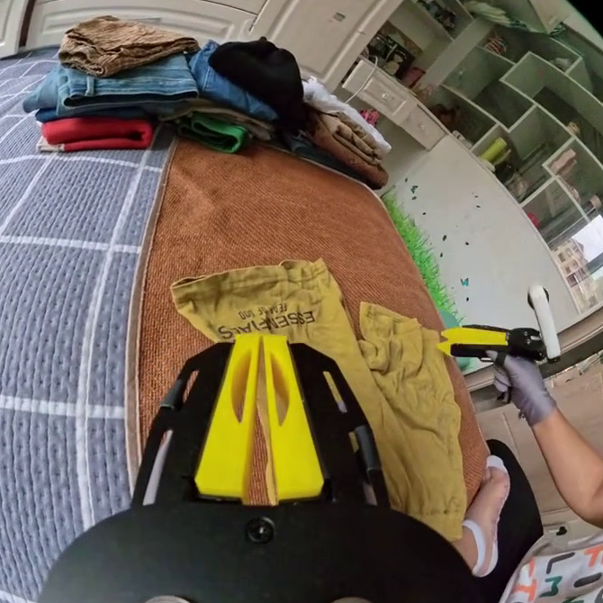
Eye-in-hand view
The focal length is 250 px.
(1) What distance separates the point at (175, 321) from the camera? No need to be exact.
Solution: 40 centimetres
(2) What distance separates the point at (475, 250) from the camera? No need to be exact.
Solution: 200 centimetres
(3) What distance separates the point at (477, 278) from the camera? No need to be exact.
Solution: 199 centimetres
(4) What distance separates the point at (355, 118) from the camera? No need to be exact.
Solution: 105 centimetres
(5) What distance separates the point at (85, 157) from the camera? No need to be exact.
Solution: 48 centimetres
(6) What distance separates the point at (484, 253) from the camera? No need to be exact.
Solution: 193 centimetres
